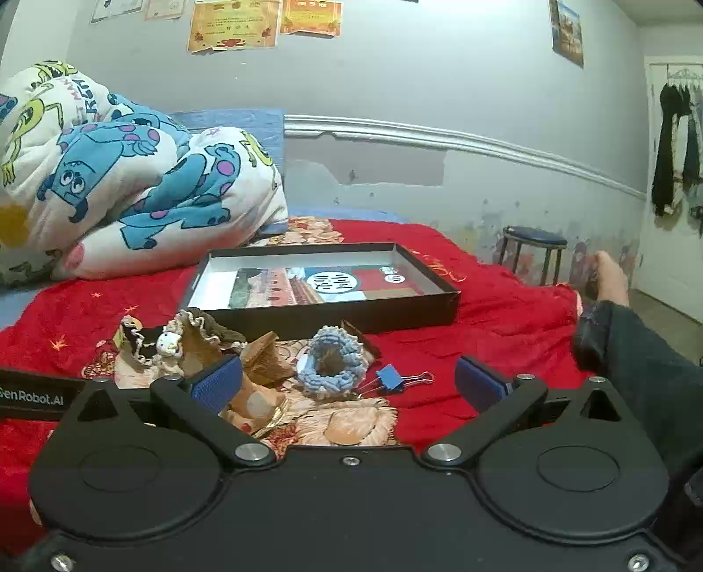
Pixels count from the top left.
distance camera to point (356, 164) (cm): 132
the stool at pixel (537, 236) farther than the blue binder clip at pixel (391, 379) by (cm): 91
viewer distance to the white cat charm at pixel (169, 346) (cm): 24
